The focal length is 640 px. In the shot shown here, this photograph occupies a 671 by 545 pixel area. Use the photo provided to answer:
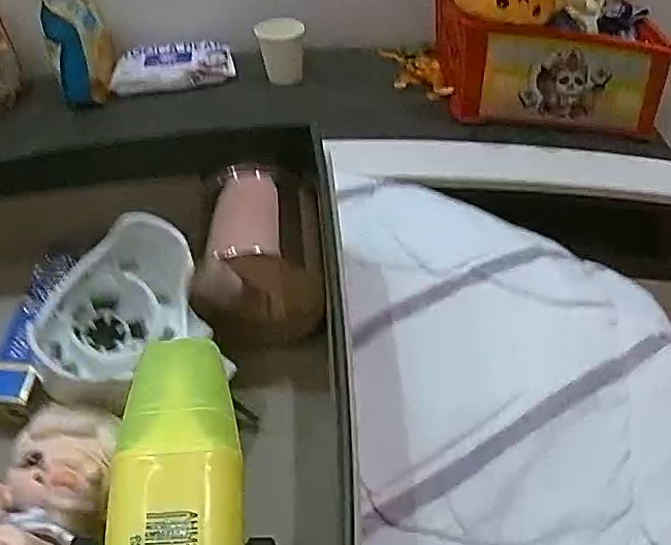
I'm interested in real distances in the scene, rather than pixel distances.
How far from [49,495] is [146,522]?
1.44 inches

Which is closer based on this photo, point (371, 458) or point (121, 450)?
point (121, 450)

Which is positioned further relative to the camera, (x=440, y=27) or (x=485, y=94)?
(x=440, y=27)

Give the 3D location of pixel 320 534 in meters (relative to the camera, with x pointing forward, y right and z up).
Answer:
(0.166, -0.002, -0.072)

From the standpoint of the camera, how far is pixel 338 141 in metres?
0.838

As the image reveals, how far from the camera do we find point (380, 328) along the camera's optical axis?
0.731ft

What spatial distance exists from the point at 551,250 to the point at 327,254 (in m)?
0.125

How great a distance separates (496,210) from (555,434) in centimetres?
65.8

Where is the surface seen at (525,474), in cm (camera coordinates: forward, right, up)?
(18.3, 6.1, -5.8)

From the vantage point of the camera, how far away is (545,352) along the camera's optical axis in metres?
0.213

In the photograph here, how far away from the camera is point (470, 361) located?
8.32 inches

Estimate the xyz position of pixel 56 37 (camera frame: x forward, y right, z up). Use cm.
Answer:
(83.2, -38.1, 36.4)

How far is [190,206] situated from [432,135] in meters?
0.673

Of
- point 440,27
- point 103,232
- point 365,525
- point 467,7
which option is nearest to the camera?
point 365,525

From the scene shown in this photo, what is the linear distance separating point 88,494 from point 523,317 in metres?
0.161

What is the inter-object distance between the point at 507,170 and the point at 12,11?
822 mm

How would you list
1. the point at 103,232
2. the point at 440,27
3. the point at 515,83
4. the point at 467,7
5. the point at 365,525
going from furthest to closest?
the point at 440,27 > the point at 515,83 > the point at 467,7 > the point at 103,232 > the point at 365,525

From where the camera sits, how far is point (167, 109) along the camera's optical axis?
0.907 metres

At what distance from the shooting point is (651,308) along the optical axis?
24.4 cm

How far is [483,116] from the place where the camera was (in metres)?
0.878

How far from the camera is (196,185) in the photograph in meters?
0.221

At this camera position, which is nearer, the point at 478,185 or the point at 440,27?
the point at 478,185

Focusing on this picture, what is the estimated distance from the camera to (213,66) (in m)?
0.947
